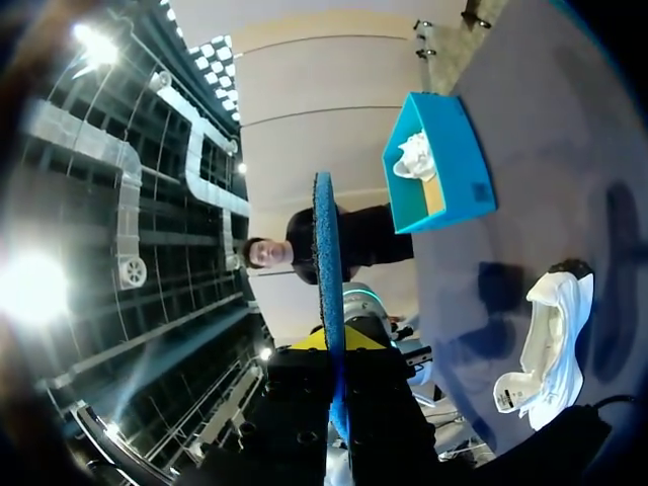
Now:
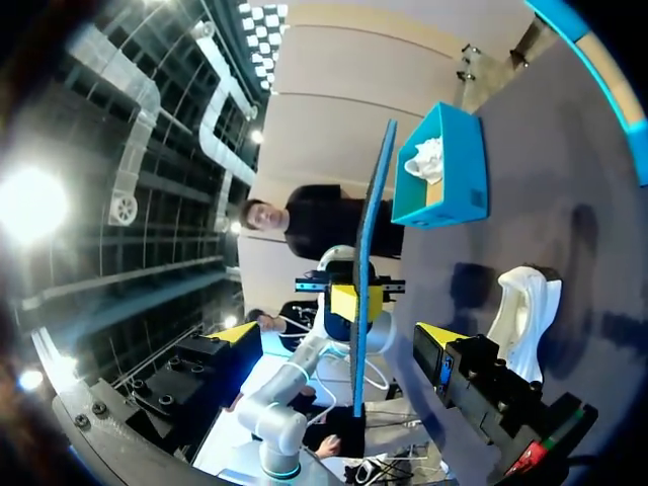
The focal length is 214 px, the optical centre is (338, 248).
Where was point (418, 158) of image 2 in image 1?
[405, 159]
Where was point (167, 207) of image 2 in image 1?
[175, 258]
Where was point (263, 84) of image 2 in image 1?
[235, 116]
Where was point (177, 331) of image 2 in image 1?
[215, 375]
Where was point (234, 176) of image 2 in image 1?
[232, 213]
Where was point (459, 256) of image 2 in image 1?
[479, 255]
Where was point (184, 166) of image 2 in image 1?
[181, 215]
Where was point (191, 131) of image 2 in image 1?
[178, 180]
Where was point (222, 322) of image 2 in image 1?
[257, 355]
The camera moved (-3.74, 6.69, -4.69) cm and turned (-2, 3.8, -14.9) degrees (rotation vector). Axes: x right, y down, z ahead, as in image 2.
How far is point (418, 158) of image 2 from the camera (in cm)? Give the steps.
In image 1: (405, 159)
Lens distortion: too large to triangulate
Estimated depth ≈ 62.7 cm
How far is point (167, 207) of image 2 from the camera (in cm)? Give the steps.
In image 1: (175, 258)
Lens distortion: too large to triangulate
Estimated depth ≈ 345.0 cm
